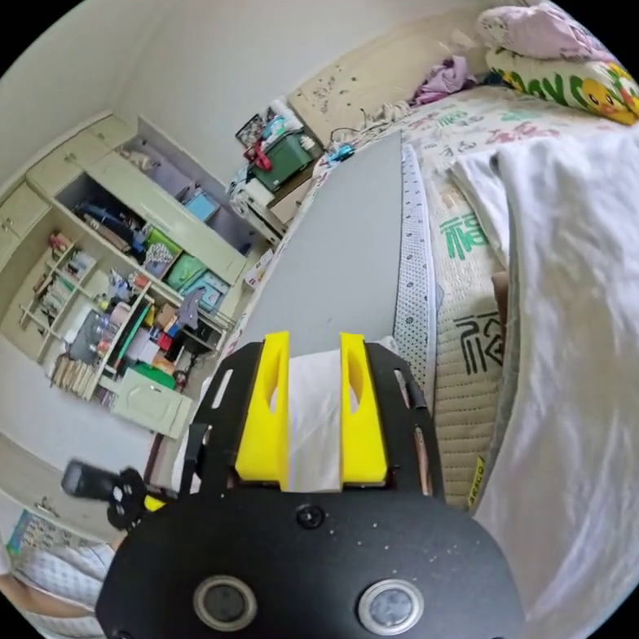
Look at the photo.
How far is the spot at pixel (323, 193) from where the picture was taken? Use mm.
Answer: Its depth is about 1135 millimeters.
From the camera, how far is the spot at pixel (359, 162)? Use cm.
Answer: About 110.4 centimeters from the camera.
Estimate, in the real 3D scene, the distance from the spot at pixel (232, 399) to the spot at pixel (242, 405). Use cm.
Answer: It comes to 0.5 centimeters.
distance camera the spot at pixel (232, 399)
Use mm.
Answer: The spot at pixel (232, 399) sits about 77 millimeters away.
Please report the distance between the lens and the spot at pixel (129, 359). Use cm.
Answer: It's 193.1 centimeters away.
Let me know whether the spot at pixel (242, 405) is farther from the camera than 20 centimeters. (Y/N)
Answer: N
